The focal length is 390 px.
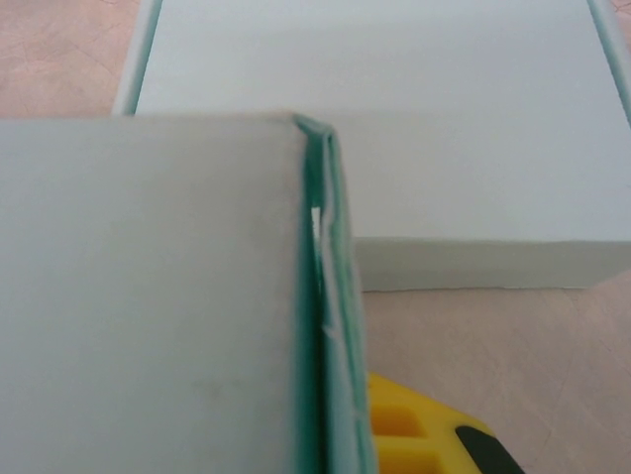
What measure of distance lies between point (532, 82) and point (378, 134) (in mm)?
47

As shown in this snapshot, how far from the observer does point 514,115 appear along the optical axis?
0.350ft

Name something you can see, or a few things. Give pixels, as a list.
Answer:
- box (331, 327)

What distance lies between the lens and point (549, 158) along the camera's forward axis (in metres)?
0.101

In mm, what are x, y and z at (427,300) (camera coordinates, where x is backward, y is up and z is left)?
(-130, -21, -37)

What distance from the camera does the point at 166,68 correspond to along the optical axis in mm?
123

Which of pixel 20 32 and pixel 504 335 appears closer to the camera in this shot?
pixel 504 335

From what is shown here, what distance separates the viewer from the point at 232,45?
124 mm

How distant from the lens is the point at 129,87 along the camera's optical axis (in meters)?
0.120

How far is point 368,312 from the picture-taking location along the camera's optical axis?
0.426 feet

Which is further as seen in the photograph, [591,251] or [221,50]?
[221,50]

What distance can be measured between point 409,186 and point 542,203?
0.108ft

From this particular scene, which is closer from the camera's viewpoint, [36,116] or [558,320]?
[558,320]

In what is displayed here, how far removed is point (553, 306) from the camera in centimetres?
12.7

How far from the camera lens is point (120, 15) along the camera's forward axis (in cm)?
19.4

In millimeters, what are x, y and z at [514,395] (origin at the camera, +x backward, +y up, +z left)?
(-118, -48, -61)

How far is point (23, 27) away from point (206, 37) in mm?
139
